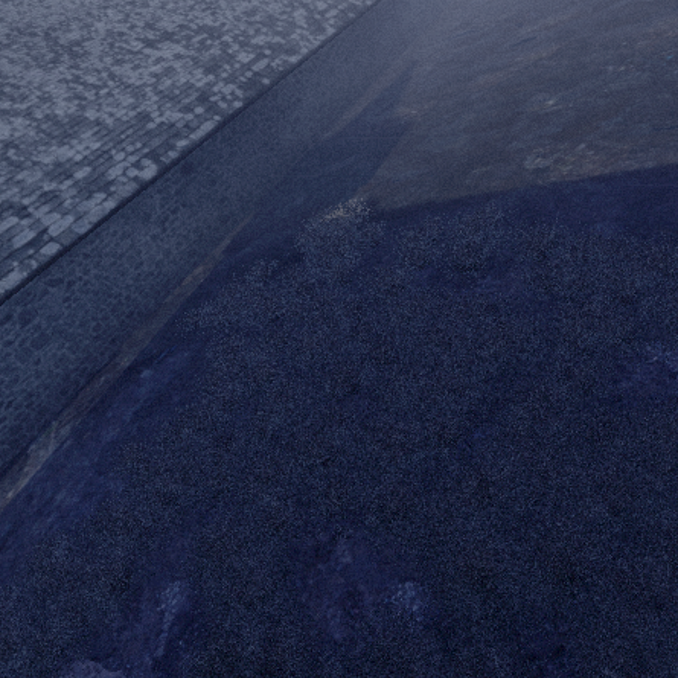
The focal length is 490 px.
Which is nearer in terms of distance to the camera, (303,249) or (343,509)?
(343,509)

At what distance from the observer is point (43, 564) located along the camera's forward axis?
729 cm

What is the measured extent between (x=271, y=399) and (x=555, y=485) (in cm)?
444

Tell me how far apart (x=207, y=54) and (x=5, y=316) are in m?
12.3

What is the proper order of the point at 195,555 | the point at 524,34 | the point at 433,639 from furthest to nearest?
1. the point at 524,34
2. the point at 195,555
3. the point at 433,639

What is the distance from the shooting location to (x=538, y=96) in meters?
15.3

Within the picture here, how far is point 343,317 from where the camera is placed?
971 cm

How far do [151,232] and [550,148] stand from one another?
1074 cm

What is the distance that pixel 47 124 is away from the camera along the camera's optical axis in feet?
43.9

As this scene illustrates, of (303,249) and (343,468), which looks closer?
(343,468)

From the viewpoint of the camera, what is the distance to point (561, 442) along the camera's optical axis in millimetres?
5651

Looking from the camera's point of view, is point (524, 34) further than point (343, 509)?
Yes

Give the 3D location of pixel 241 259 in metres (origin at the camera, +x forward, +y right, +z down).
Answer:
(14.36, -2.91, -2.31)

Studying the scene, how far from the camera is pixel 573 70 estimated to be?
51.9ft

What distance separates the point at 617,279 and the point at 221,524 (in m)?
6.95

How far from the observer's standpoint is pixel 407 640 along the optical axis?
488 cm

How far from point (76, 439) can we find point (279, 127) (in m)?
13.6

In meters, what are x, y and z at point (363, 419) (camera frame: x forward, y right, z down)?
(7.34, 0.35, 1.23)

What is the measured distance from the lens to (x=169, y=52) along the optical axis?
16975 millimetres

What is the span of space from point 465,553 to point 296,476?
112 inches

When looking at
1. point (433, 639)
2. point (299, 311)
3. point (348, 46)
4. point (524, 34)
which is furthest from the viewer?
point (348, 46)

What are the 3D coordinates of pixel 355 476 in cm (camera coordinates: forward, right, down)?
(667, 22, 191)

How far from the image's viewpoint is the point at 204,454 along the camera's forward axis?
7.93m
